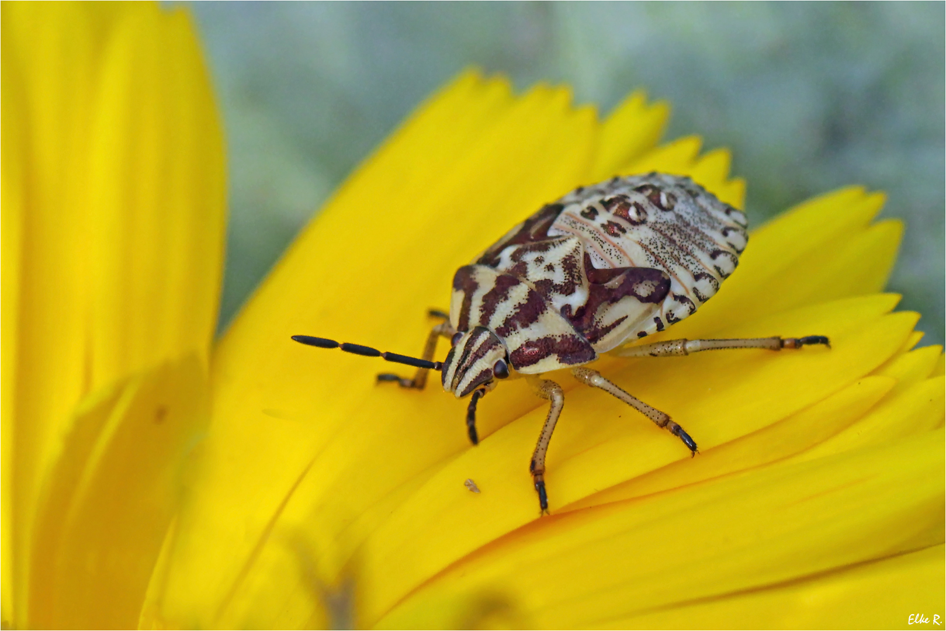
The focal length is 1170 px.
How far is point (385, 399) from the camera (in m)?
0.033
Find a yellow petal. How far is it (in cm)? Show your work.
Pixel: (617, 440)
Endpoints: (361, 563), (910, 317)
Apparent size = sqrt((910 - 361)**2 + (563 - 317)**2) = 602 px
Real size ~ 1.5 cm
Depth = focal length * real size / apparent size = 1170 * 1.5 / 602 = 2.9 cm
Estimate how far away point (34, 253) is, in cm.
3.2
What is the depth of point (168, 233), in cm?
3.3
